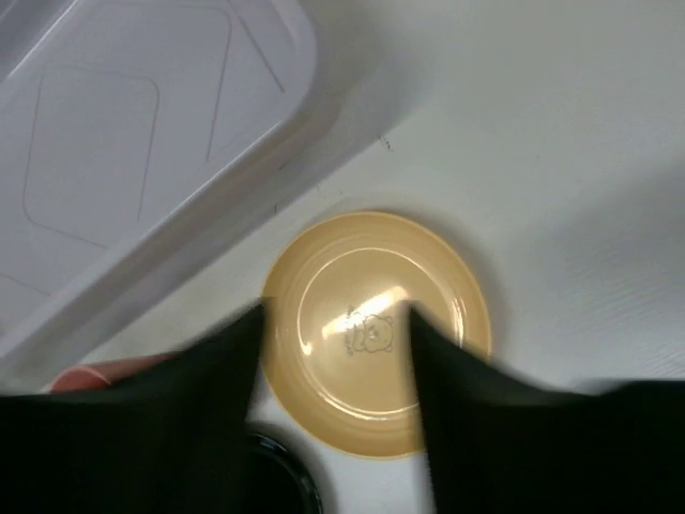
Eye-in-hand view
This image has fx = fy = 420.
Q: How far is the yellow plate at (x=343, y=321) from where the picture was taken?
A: About 36.7 cm from the camera.
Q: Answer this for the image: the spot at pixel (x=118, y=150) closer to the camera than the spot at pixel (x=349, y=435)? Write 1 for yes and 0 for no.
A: 0
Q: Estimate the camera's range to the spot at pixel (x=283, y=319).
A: It's roughly 37.9 cm from the lens.
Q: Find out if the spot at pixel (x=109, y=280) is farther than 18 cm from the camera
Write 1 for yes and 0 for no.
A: 1
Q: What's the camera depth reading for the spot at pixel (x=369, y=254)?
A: Roughly 35.5 cm.
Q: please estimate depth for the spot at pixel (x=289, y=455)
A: Close to 37.5 cm.
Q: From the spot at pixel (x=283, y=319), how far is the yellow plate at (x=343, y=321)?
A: Around 5.6 cm, point to point.
